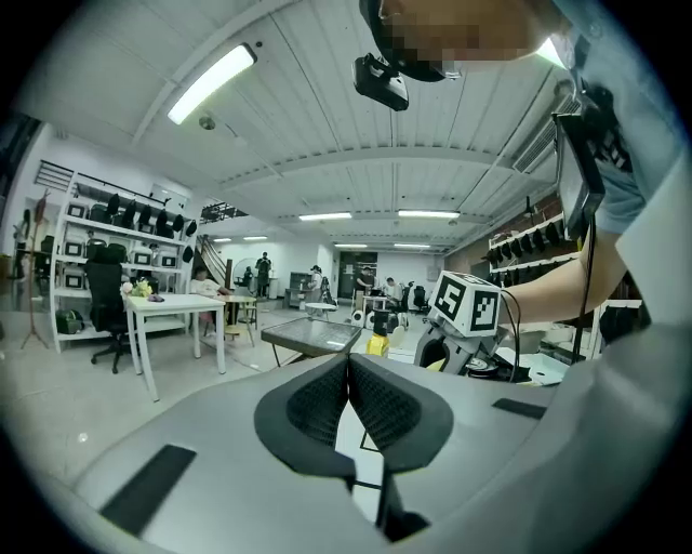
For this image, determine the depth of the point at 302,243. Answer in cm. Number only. 495.7
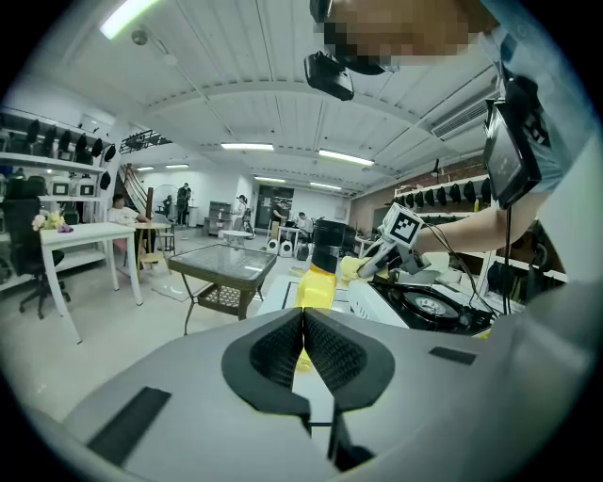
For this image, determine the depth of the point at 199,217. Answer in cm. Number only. 431.4
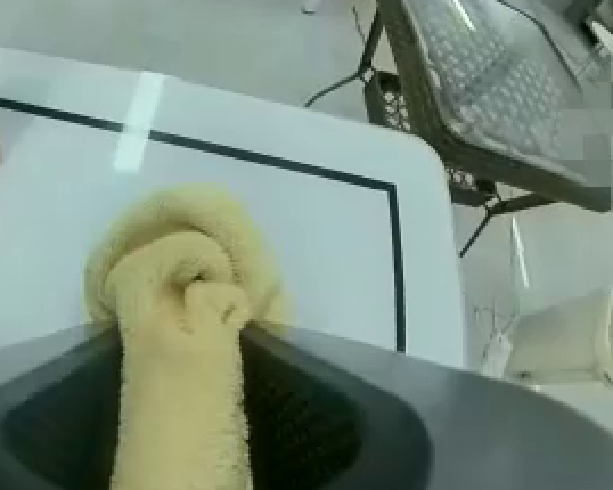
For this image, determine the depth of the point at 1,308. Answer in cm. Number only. 13.1
